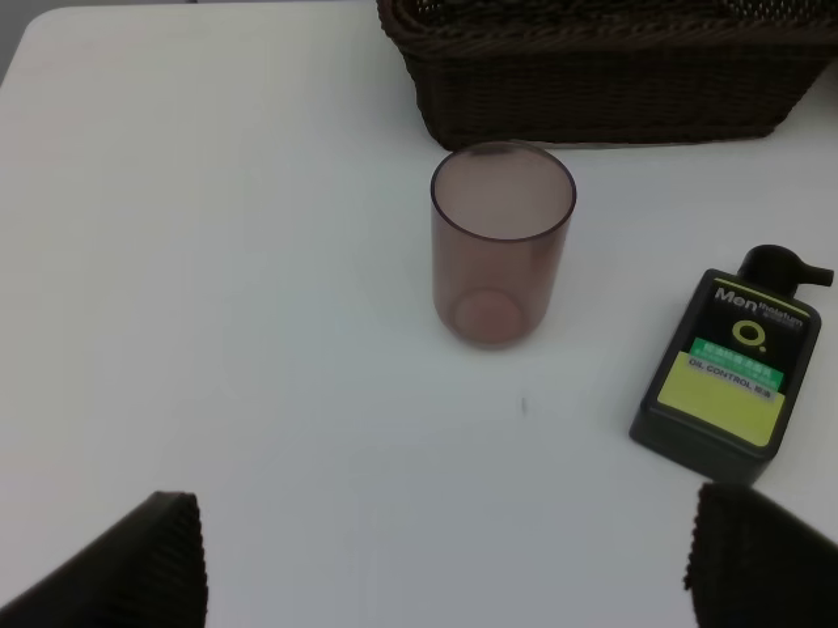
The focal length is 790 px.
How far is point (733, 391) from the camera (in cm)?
38.9
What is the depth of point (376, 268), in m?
0.489
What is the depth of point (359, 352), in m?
0.450
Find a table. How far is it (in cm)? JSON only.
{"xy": [236, 326], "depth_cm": 46.2}
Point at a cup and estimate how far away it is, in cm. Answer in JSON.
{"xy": [503, 242], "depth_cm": 36.5}
